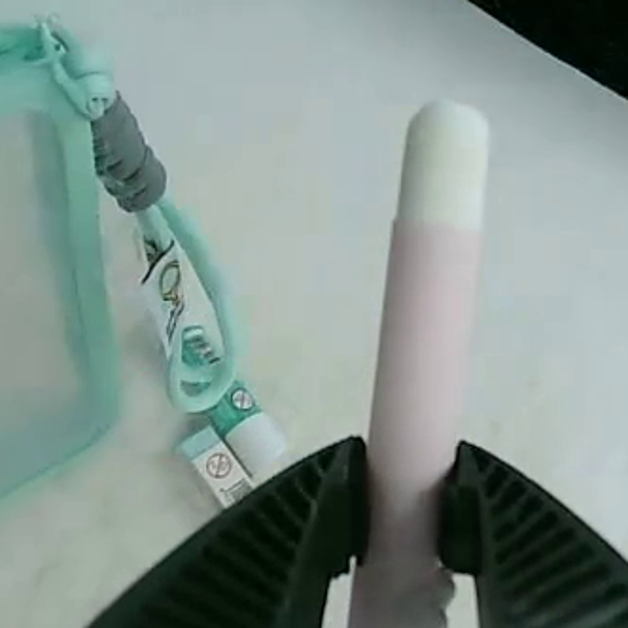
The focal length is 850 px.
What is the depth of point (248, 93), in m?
0.431
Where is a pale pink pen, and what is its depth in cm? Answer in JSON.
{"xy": [424, 364], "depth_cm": 12.4}
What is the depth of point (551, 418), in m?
0.410
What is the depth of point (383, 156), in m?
0.438
